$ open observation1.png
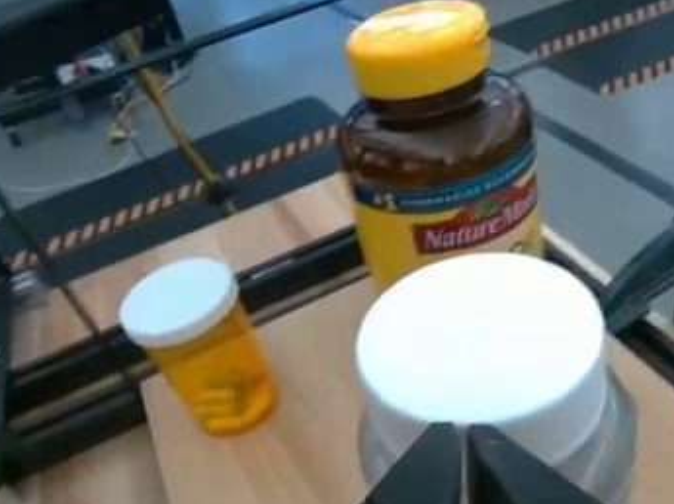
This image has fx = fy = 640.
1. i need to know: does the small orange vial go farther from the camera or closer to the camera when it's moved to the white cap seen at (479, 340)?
closer
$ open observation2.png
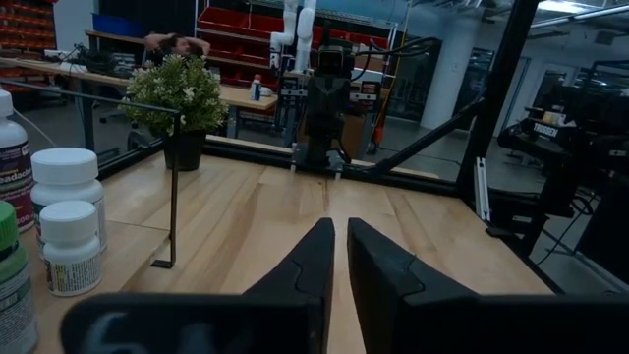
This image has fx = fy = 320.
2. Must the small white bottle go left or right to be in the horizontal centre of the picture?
right
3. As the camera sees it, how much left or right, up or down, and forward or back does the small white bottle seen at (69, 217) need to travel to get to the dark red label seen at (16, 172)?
left: 9.3 centimeters / up: 3.4 centimeters / forward: 5.7 centimeters
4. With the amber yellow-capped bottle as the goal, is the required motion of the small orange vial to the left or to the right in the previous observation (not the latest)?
right
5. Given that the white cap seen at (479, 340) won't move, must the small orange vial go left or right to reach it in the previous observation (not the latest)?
right
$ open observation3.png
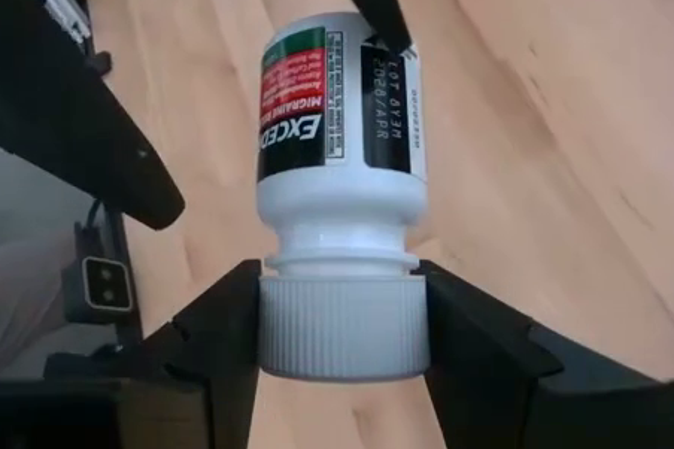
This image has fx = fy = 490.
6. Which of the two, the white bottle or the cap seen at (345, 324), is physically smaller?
the cap
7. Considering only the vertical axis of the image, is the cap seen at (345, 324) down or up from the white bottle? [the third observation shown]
down
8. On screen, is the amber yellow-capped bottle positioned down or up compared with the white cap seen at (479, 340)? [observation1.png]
up
